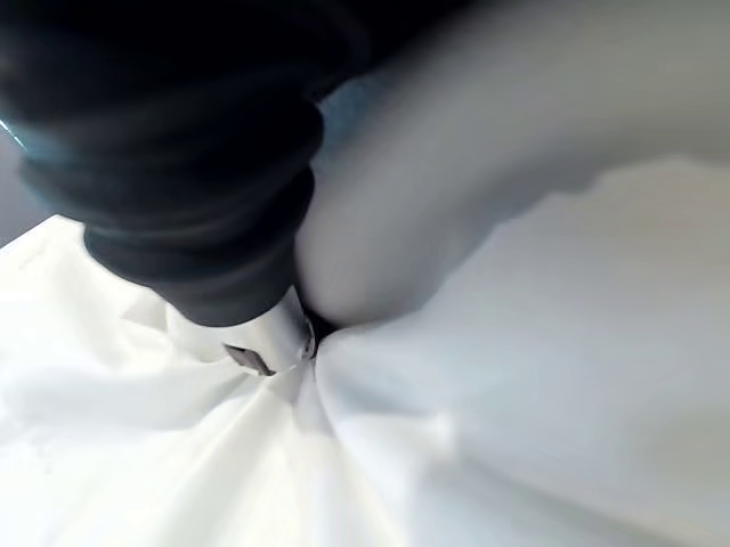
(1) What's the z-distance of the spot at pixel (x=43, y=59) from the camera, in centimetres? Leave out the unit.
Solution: 9.1
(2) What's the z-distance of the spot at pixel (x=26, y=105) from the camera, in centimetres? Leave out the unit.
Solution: 10.1
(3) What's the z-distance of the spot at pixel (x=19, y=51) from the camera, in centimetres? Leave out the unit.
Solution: 8.9
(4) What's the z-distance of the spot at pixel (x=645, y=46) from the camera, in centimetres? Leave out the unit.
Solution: 11.5
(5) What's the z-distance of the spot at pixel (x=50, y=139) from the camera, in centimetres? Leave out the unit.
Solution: 11.2
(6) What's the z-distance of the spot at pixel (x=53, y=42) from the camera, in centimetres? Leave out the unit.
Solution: 8.9
